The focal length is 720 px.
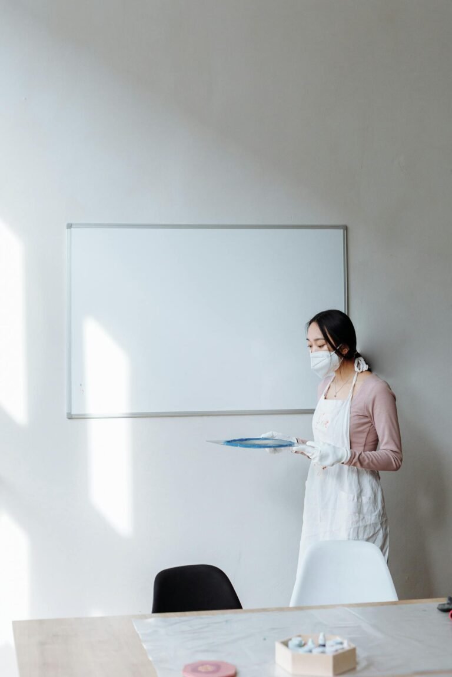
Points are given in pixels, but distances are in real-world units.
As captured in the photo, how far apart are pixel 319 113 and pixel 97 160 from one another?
101 cm

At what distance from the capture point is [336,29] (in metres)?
3.25

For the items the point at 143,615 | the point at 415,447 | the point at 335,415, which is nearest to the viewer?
the point at 143,615

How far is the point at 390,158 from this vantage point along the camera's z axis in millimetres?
3277

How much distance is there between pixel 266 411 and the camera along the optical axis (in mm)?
3115

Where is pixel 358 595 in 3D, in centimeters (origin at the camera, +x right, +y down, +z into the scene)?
(41, 80, 226)

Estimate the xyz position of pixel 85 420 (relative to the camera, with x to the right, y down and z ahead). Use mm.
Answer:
(-585, 341, 3002)

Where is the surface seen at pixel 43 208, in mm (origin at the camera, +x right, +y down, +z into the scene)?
(-763, -545, 3021)

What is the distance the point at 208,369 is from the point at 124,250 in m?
0.62

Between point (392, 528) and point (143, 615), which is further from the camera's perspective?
point (392, 528)

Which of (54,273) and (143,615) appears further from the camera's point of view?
(54,273)

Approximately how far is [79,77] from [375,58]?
4.35 ft

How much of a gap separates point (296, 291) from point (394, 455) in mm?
914

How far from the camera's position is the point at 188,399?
306 centimetres

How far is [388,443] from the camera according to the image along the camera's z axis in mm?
2586

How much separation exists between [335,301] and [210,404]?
72 centimetres

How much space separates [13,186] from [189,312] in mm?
899

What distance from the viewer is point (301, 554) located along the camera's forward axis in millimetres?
2699

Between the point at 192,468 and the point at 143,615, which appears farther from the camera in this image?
the point at 192,468

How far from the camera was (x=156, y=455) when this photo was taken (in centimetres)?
304

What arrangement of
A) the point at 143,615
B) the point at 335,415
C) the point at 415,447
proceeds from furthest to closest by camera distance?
the point at 415,447
the point at 335,415
the point at 143,615

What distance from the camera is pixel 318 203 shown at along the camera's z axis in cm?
321

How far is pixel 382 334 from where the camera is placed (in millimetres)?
3227
